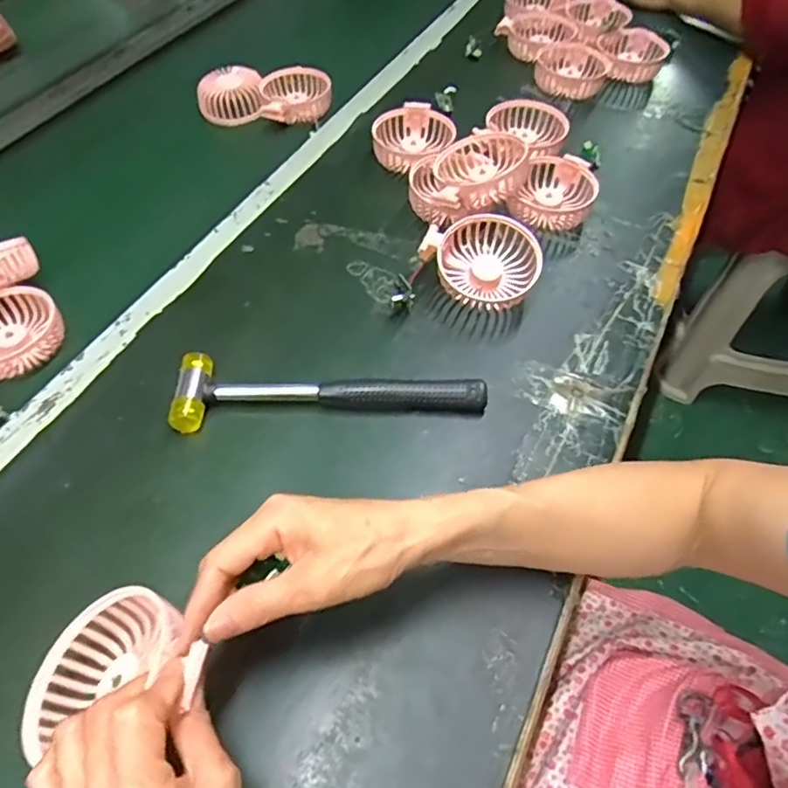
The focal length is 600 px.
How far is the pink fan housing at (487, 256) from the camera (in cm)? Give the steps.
Endpoints: (418, 253), (542, 254)
Physical size: about 11.3 cm
Size in the image = sqrt((542 - 418)^2 + (254 - 253)^2) = 124 px
Distance from the camera = focal length * physical size / size in the image = 600 * 11.3 / 124 = 54.7 cm
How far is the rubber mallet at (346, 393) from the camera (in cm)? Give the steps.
Endpoints: (174, 391), (487, 391)
Physical size: about 24.6 cm
Size in the image = 487 - 174 = 313 px
Distance from the camera = focal length * physical size / size in the image = 600 * 24.6 / 313 = 47.2 cm
